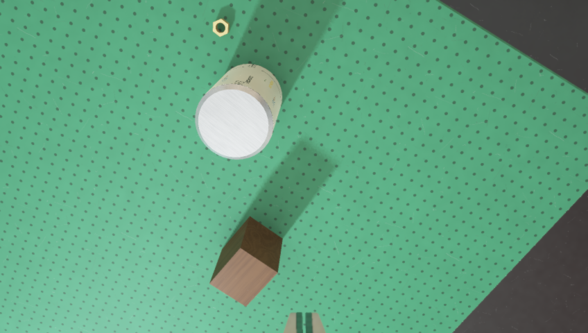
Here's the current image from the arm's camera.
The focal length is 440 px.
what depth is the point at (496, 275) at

0.586m

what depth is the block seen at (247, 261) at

0.510m

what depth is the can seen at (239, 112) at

0.401m

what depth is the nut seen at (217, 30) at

0.474m

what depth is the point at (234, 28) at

0.478m

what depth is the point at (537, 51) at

1.237m

